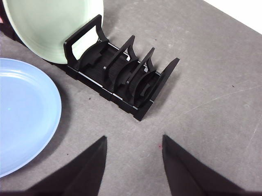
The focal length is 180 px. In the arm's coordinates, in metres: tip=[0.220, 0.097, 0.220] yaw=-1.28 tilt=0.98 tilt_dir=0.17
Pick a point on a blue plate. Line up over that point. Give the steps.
Blue plate: at (24, 118)
Spot straight below the gripper: (108, 187)
Offset right in the image ≈ -0.144 m
Offset up in the image ≈ 0.091 m
Image right, in the arm's axes = (cos(yaw), sin(yaw)) = (cos(-1.28), sin(-1.28)) = (0.287, -0.958)
Image up, in the arm's axes = (-sin(yaw), cos(yaw)) = (0.958, 0.287)
Move = offset right × image right + offset up × image up = -0.144 × (0.287, -0.958) + 0.091 × (0.958, 0.287) = (0.046, 0.164) m
New position = tip + move = (0.220, 0.097) + (0.046, 0.164) = (0.266, 0.261) m
Distance to move = √(0.046² + 0.164²) = 0.170 m
Already lined up (within 0.02 m)? 0.170 ≥ 0.02, so no
